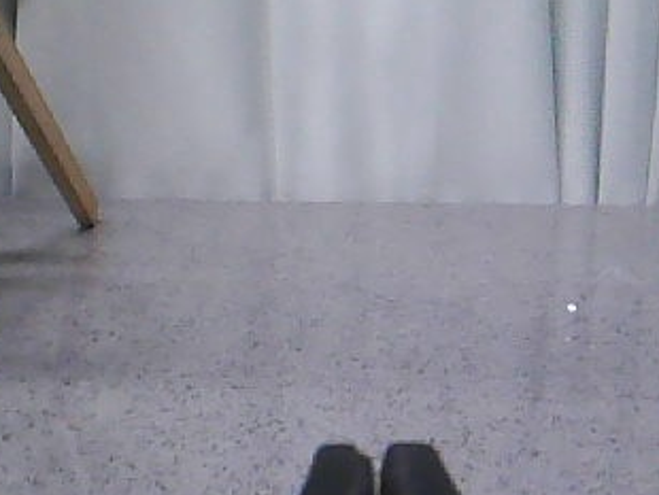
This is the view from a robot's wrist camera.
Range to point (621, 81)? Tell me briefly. 67.3 cm from the camera.
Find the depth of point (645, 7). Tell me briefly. Depth: 65.4 cm.
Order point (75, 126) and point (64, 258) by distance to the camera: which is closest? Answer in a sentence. The closer one is point (64, 258).
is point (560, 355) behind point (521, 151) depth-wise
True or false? False.
